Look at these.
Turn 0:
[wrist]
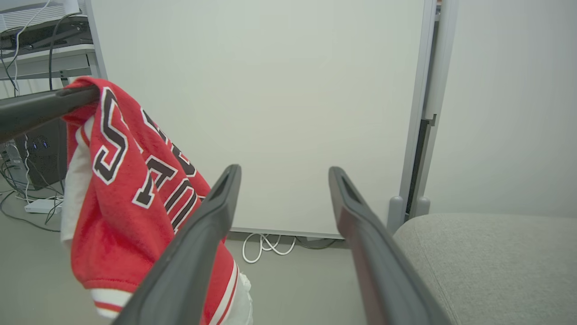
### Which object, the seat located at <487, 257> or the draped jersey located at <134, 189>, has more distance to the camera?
the seat

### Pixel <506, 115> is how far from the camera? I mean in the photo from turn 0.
Depth: 56.3cm.

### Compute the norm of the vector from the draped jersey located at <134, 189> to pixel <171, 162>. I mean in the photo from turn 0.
Around 5.6cm, point to point.

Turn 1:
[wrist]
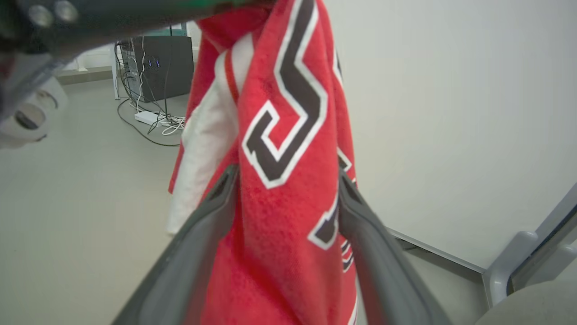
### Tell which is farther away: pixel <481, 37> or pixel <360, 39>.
Pixel <360, 39> is the more distant one.

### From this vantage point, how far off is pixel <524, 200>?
That's 48.1cm.

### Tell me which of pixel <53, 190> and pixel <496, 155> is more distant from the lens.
The more distant is pixel <53, 190>.

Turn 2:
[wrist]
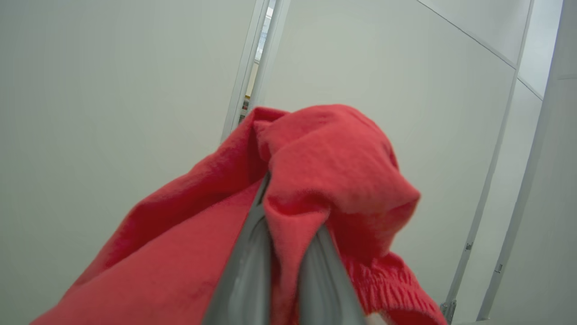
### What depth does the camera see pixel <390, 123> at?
67.5cm.

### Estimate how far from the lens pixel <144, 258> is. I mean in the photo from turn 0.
It's about 15.2cm away.

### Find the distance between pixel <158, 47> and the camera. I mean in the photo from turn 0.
Estimated at 66.0cm.

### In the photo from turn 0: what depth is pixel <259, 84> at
65.0cm from the camera.

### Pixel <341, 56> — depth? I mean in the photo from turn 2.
The depth is 58.7cm.

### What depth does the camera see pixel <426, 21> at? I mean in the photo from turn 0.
Somewhere near 52.8cm.

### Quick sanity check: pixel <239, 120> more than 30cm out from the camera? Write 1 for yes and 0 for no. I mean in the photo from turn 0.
1

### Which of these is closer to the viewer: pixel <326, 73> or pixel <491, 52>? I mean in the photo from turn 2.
Looks like pixel <326, 73>.

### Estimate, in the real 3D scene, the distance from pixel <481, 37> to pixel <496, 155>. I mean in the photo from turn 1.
Approximately 25.6cm.

